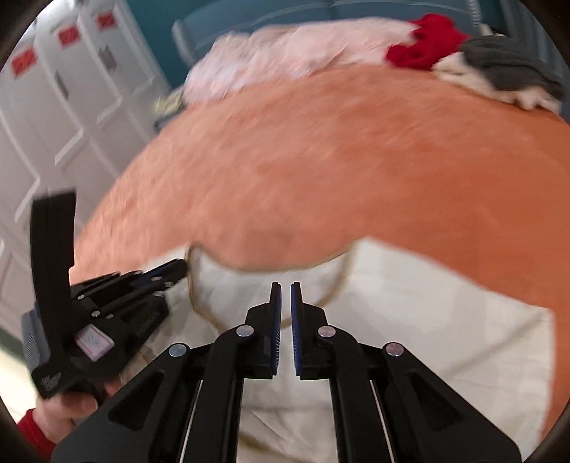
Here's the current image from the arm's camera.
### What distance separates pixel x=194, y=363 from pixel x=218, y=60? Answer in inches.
approx. 44.5 in

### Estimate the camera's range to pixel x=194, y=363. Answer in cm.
approx. 6.5 cm

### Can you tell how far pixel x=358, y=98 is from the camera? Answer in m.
approx. 0.390 m

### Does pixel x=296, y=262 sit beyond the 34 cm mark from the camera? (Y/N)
N

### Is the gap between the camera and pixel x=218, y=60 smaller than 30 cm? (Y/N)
N

